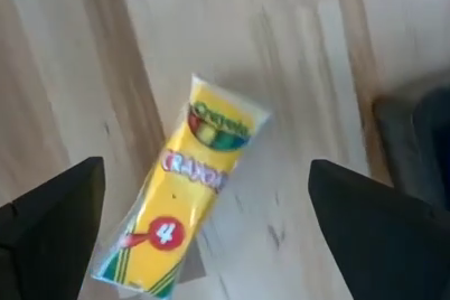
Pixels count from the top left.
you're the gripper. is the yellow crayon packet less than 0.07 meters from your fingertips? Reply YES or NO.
YES.
